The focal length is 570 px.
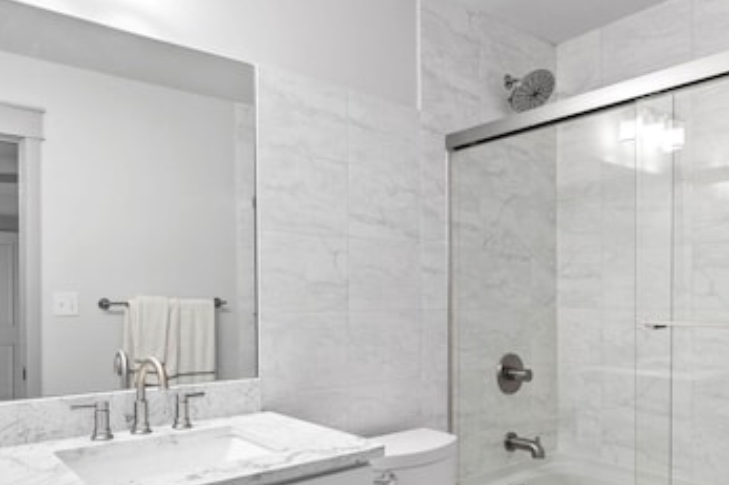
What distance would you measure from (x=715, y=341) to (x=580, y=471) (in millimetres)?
680

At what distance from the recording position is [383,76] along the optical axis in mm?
2158

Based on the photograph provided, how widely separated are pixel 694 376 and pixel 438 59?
1.51 meters

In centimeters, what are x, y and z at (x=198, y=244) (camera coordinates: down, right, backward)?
(1, -48, -162)

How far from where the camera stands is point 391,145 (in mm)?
2141

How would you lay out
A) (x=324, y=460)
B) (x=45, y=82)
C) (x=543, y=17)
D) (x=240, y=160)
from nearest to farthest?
(x=324, y=460) → (x=45, y=82) → (x=240, y=160) → (x=543, y=17)

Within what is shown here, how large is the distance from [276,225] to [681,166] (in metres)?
1.43

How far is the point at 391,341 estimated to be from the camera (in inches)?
80.7

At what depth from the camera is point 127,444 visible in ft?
4.12

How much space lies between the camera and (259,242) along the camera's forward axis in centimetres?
173

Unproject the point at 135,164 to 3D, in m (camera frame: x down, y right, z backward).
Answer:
(-0.21, -0.63, -1.54)

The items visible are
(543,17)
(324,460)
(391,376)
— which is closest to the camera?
(324,460)

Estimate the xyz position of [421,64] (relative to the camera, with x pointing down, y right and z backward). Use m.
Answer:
(-0.66, 0.20, -2.29)

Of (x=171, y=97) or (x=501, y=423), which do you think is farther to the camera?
(x=501, y=423)

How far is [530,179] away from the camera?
7.93 ft

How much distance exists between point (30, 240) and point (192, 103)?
0.59 m

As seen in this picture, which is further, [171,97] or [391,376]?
[391,376]

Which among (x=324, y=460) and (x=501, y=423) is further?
(x=501, y=423)

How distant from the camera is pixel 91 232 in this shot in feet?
4.72

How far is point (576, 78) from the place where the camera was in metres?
2.81

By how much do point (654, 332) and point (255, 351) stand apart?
153 centimetres

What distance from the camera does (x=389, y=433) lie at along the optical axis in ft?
6.49

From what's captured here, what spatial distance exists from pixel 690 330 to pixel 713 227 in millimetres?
374
